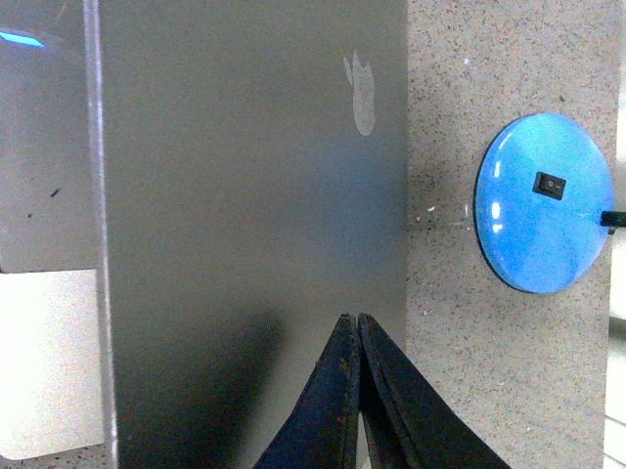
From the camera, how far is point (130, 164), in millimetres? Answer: 64 mm
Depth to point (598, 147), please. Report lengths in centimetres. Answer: 30.9 cm
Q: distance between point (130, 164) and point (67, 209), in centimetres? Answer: 14.1 cm
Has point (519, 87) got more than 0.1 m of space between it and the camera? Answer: yes
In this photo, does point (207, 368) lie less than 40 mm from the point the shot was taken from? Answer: no
